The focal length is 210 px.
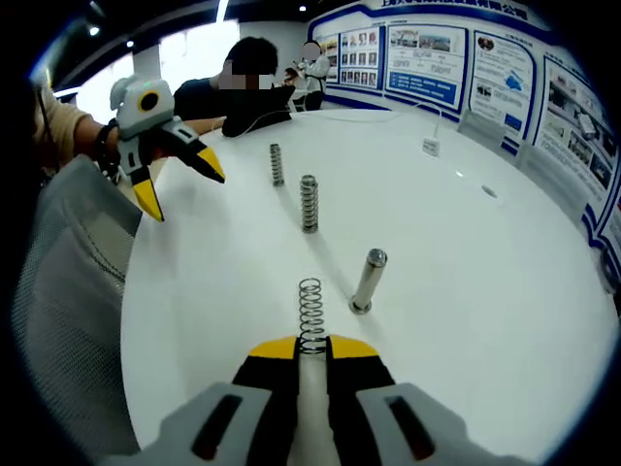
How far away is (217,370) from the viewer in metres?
0.11

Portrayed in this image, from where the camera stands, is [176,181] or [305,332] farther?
[176,181]

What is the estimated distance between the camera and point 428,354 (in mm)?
114

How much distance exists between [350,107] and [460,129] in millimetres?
2187

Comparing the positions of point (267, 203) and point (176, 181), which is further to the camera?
point (176, 181)

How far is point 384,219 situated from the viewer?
218 mm

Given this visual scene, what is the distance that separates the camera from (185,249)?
18.6cm

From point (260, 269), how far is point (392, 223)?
0.14 metres

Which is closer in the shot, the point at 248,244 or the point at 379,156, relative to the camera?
the point at 248,244

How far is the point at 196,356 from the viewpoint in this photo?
0.11 meters

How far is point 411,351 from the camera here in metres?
0.12

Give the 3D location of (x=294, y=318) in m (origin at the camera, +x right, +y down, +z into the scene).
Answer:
(-0.014, 0.057, 0.140)

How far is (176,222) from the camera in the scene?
0.22 metres

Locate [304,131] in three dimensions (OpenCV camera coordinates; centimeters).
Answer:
(-2.4, -27.5, 46.6)

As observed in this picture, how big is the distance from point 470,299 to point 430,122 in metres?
0.95

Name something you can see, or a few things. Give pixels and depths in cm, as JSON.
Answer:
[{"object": "spring", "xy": [310, 308], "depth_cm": 14.6}, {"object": "bare pin", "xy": [368, 279], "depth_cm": 11.5}]

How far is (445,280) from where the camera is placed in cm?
15.9

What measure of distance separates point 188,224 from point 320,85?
2463mm
